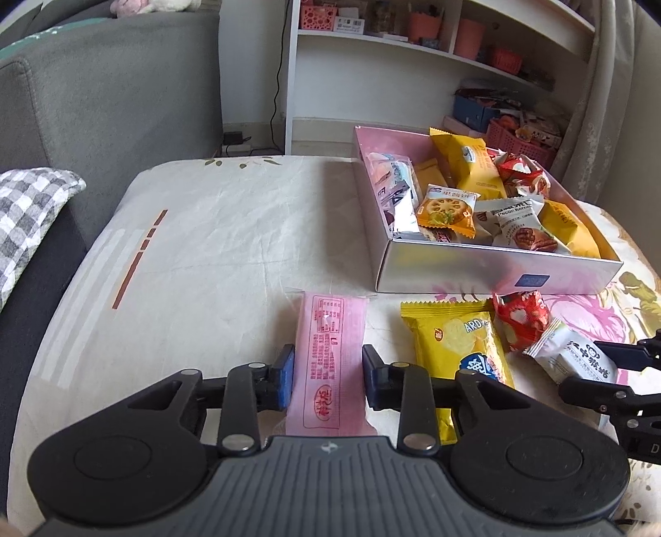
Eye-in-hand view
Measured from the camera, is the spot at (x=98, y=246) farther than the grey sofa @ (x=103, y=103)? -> no
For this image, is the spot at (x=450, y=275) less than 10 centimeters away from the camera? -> no
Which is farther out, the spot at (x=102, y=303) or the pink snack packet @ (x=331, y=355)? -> It's the spot at (x=102, y=303).
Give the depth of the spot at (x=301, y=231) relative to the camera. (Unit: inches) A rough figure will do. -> About 9 inches from the camera.
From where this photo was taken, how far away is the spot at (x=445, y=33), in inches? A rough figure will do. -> About 27 inches from the camera.
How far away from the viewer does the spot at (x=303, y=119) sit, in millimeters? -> About 1039 millimeters from the camera.
